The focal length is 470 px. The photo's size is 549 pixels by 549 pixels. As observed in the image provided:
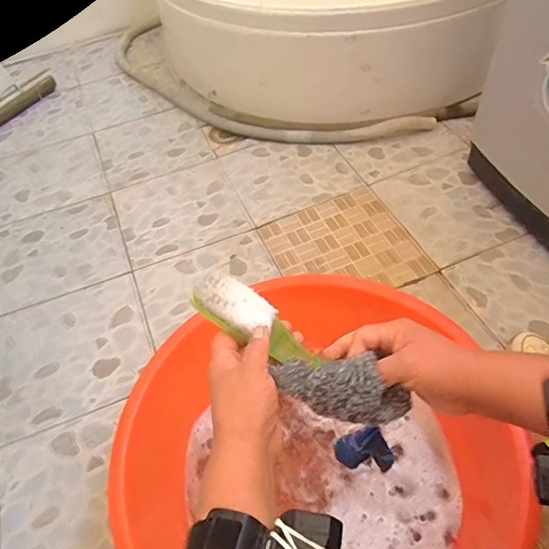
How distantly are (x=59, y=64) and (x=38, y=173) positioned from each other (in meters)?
0.605

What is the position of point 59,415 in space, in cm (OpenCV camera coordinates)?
(-37.3, 24.5, 81.1)

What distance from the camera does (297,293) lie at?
0.773 m

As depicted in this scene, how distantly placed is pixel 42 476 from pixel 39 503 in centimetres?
4.4

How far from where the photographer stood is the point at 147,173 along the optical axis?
4.011 feet

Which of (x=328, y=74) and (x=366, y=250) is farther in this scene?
(x=328, y=74)

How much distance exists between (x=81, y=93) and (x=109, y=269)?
778 millimetres

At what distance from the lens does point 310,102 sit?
1.289 meters

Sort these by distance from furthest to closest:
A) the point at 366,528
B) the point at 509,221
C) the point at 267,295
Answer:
the point at 509,221
the point at 267,295
the point at 366,528

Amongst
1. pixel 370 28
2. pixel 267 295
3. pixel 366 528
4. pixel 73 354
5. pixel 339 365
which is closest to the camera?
pixel 339 365

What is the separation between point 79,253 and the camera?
41.25 inches

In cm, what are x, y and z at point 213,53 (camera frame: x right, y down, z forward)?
(-16.6, -60.4, 127.7)

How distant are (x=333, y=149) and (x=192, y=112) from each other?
17.72 inches

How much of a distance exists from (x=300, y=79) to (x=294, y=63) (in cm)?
4.6

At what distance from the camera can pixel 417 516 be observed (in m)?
0.661

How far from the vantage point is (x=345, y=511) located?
2.235 ft

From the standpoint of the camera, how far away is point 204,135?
1.324 m

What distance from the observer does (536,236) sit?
0.970m

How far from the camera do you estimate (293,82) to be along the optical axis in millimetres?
1261

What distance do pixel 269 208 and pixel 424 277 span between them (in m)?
0.395

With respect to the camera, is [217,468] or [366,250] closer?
[217,468]

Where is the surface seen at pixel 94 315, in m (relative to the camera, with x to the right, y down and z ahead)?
(-0.363, 0.082, 0.945)
